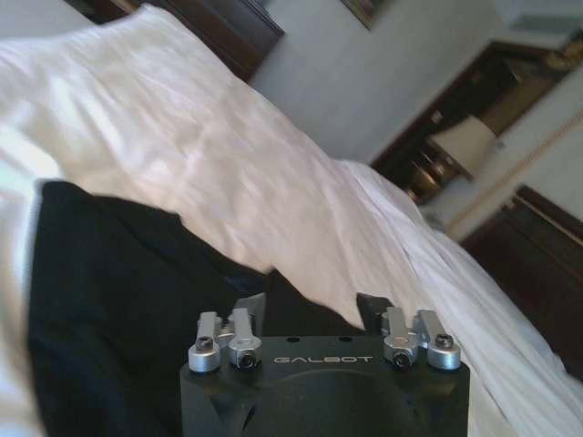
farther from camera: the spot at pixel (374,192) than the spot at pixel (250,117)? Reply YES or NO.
YES
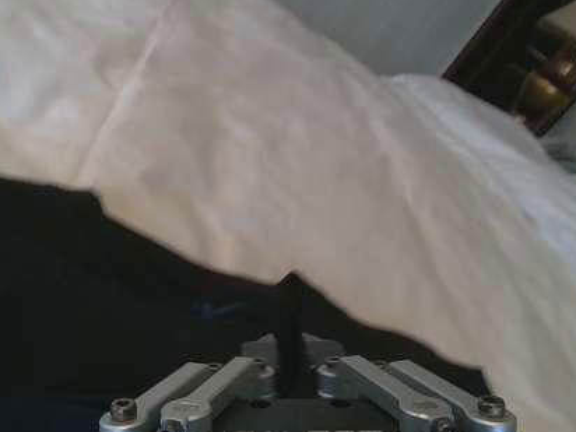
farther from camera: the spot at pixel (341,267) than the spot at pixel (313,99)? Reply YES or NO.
NO
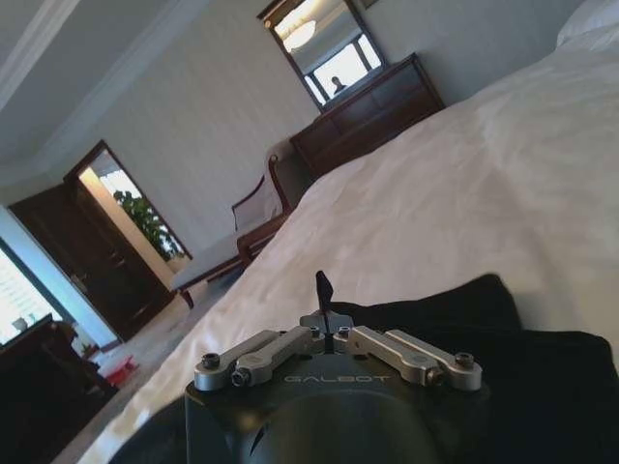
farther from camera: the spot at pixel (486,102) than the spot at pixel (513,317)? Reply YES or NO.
YES
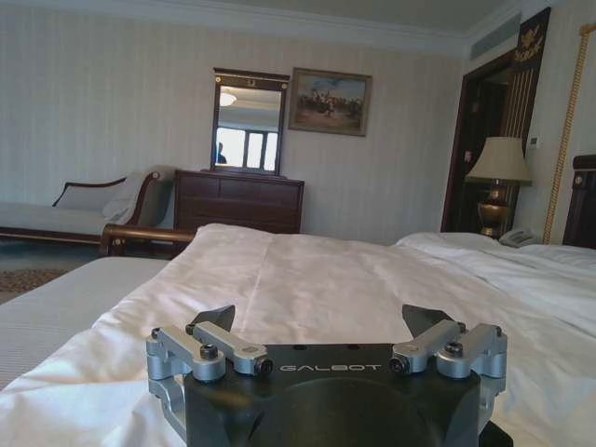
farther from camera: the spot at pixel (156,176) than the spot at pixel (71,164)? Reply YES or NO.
NO
